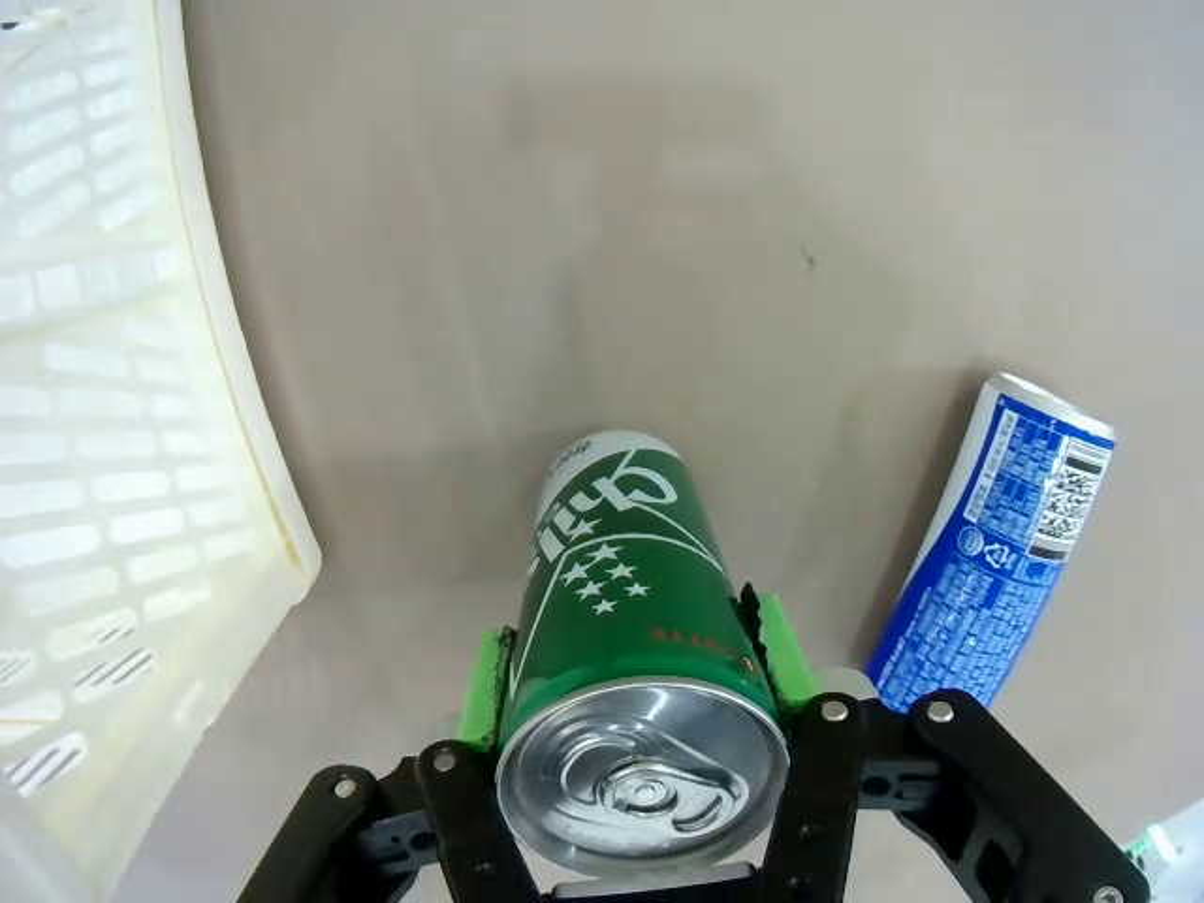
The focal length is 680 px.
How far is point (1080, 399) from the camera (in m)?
0.220
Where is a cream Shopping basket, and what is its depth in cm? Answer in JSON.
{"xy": [113, 379], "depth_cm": 14.8}
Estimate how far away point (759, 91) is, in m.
0.187
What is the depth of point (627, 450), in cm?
19.2
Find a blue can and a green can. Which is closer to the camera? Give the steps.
Blue can: at (994, 548), depth ≈ 19.1 cm
Green can: at (633, 567), depth ≈ 13.3 cm
Comparison: 13.3 < 19.1
Answer: green can
